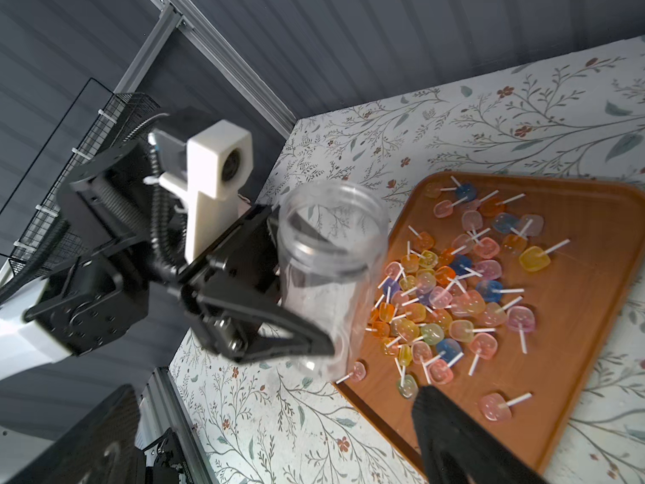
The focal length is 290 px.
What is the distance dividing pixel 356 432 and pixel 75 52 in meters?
0.761

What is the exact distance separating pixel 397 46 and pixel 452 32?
8.5 cm

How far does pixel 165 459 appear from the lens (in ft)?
1.629

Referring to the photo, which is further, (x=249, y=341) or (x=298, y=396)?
(x=298, y=396)

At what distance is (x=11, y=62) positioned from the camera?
1.386ft

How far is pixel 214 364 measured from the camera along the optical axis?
0.563 m

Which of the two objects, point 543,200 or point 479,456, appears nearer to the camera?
point 479,456

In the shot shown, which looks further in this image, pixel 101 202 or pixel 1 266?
pixel 1 266

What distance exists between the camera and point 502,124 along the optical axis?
1.331ft

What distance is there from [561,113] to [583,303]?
0.684 ft

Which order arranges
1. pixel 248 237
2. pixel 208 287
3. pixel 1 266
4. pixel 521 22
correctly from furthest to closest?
pixel 1 266 > pixel 521 22 > pixel 248 237 > pixel 208 287

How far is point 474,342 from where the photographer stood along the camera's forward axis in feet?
1.026

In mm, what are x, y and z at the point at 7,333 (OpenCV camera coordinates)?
(-246, 67, 188)

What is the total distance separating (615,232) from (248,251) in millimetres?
319

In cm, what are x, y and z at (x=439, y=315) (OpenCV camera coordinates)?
(12.6, 7.6, 34.3)

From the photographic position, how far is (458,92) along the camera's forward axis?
0.473 meters

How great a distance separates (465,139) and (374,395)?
1.116ft

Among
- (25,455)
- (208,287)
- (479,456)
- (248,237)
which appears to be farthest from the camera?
(25,455)

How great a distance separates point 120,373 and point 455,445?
80.6 centimetres

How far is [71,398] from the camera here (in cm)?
57.2

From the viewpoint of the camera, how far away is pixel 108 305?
207 millimetres

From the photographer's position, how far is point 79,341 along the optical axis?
21.1 cm

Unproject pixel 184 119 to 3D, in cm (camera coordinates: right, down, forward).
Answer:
(-7.2, -5.9, 13.8)
